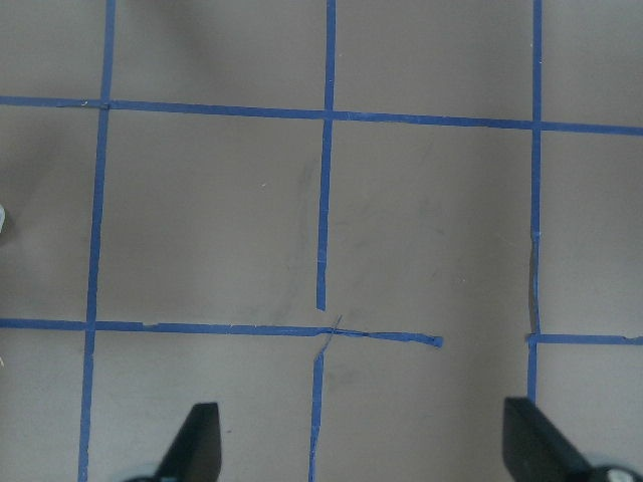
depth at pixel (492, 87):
52.2 cm
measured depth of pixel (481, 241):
51.8 cm
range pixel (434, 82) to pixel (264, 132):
19.7 cm
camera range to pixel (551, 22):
52.7 cm
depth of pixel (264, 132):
50.9 cm
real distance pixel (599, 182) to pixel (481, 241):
15.1 cm
